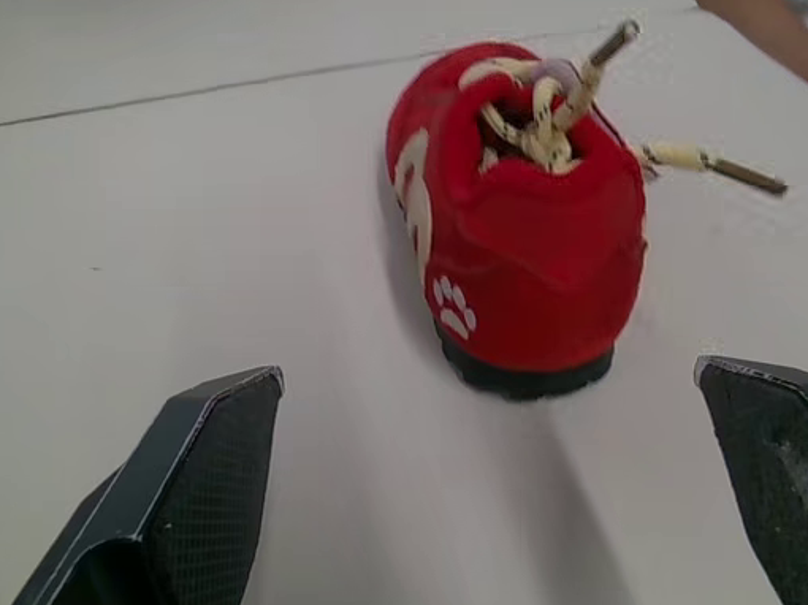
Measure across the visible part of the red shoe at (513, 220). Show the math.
Physical span ≈ 5.8 cm
Edges: (416, 249), (642, 182)
Span in pixels = √((642 - 416)² + (249 - 182)²) = 236 px
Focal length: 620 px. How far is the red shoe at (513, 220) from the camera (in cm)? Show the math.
Distance from the camera = focal length × physical span / span in pixels = 620 × 5.8 / 236 = 15.2 cm
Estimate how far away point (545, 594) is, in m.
0.13
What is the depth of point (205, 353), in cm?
17.6
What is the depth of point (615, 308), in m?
0.16
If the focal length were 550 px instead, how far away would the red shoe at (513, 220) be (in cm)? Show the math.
Distance from the camera = focal length × physical span / span in pixels = 550 × 5.8 / 236 = 13.5 cm
